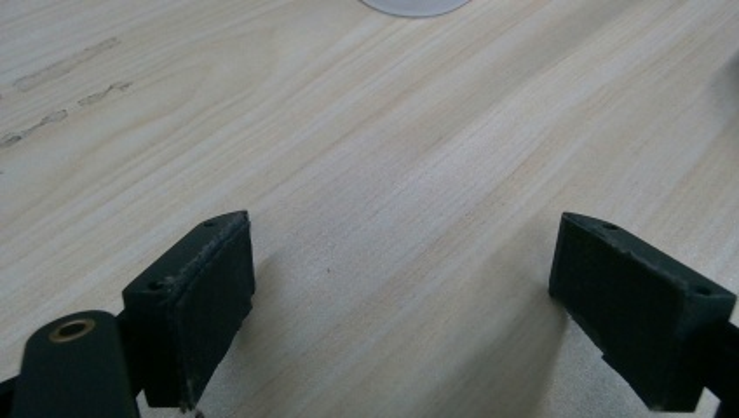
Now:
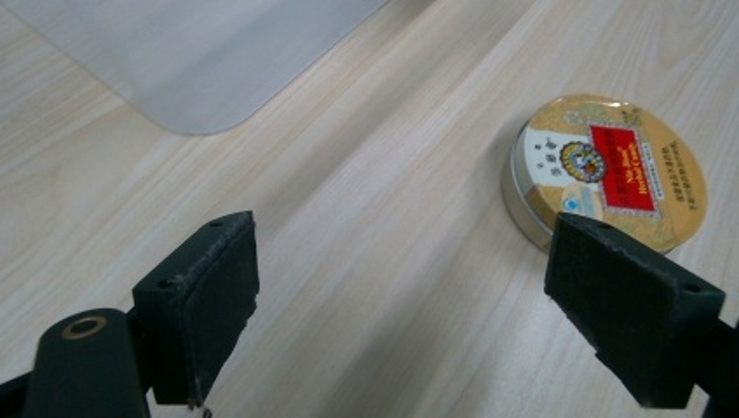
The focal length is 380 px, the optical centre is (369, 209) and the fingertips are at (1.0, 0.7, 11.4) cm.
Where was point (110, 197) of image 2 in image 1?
[321, 57]
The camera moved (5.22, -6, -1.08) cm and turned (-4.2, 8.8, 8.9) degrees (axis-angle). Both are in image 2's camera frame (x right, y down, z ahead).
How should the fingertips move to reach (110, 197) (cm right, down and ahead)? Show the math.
Match in image 1: (321, 57)
Lens distortion: small
Corrected for the turn = (321, 57) rotated by (4.2, -8.8, -8.9) degrees = (230, 32)
Parallax in y = 32 − 197 = -165 px
Pixels from centre = 32 − 209 = -177 px
Depth = (focal length × move down − pixels from centre × move ahead) ÷ parallax = (380 × (-6) − (-177) × (-1.08)) ÷ (-165) = (-2280 − 191.16) ÷ (-165) = -2471.16 ÷ (-165) = 15.0 cm
Right of the camera = (x − centre x) × depth ÷ focal length = (110 − 369) × 15.0 ÷ 380 = -10.2 cm
Down from the camera = (y − centre y) × depth ÷ focal length = (197 − 209) × 15.0 ÷ 380 = -0.5 cm
Offset = (right, down, depth) − fingertips = (-10.2, -0.5, 15.0) − (1.0, 0.7, 11.4) = (-11.2, -1.2, 3.6) cm
Is that point where the fingertips would close? no
